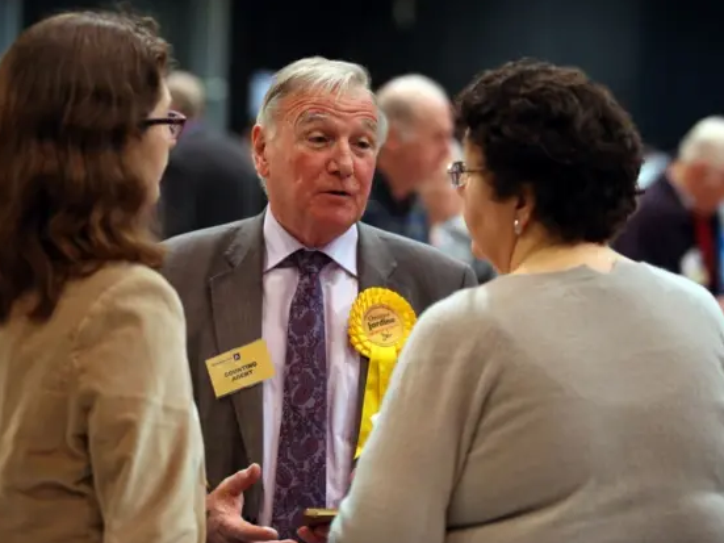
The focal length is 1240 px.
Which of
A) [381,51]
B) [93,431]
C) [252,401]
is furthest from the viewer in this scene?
[381,51]

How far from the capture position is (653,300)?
1849mm

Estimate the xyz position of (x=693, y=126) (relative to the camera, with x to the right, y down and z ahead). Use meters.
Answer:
(2.83, -1.23, 10.62)

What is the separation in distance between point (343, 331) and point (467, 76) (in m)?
8.87

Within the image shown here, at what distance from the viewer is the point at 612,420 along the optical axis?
1.75 meters

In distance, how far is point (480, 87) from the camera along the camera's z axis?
6.29 ft

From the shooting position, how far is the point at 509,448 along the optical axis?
68.9 inches

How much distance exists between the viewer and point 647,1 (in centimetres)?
1052

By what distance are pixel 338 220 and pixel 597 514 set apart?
90 cm

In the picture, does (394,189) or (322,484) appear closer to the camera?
(322,484)

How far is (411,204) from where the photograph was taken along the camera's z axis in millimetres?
4888

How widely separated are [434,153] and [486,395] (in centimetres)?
286

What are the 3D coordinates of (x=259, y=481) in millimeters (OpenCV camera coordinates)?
(-190, 389, 2287)

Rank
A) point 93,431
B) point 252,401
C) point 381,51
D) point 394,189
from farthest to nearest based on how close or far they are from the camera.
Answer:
point 381,51, point 394,189, point 252,401, point 93,431

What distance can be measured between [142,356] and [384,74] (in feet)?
32.6

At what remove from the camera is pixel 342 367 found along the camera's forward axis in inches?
94.3

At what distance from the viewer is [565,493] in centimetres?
175

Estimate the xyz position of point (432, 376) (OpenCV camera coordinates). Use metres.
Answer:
(0.10, 0.15, 1.78)

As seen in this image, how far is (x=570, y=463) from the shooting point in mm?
1737

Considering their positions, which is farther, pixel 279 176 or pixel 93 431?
pixel 279 176

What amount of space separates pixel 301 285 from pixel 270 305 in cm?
7

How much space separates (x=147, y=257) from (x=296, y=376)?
2.35ft
